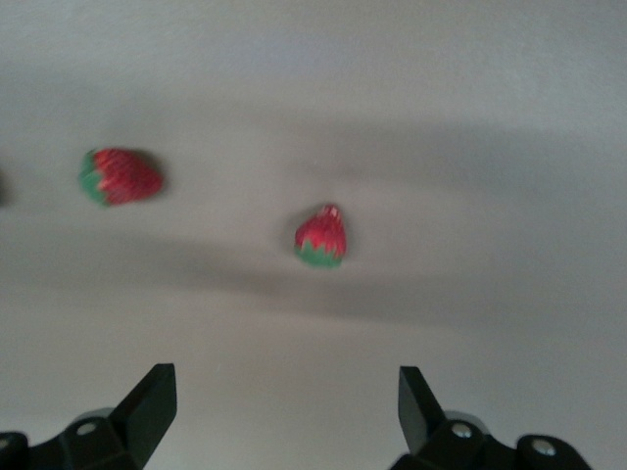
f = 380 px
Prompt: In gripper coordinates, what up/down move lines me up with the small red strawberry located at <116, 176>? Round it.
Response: up: 9 centimetres

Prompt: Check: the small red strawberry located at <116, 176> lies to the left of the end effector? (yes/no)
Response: yes

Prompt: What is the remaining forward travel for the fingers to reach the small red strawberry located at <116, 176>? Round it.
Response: approximately 4 centimetres

